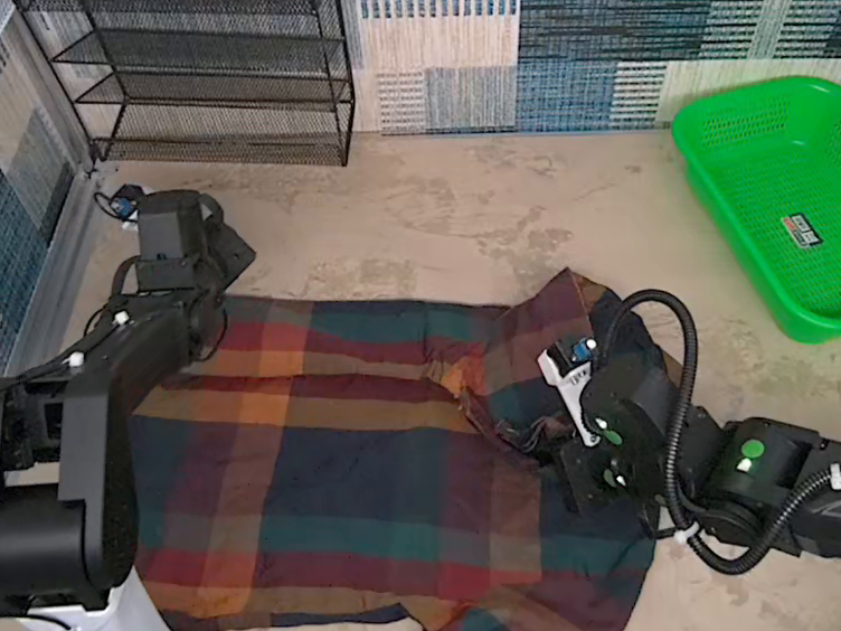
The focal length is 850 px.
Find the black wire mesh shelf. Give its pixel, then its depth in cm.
(243, 55), 116.1 cm
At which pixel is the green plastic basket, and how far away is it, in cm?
(833, 232), 111.6 cm
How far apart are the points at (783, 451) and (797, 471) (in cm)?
2.0
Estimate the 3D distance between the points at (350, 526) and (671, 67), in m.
0.744
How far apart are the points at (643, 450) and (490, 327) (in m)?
0.375
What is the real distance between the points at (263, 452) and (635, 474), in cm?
44.4
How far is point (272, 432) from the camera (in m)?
0.948
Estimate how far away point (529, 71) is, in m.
1.196
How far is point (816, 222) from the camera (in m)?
1.132
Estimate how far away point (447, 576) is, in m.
0.837
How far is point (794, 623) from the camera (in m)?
0.822
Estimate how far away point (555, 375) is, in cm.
74.4
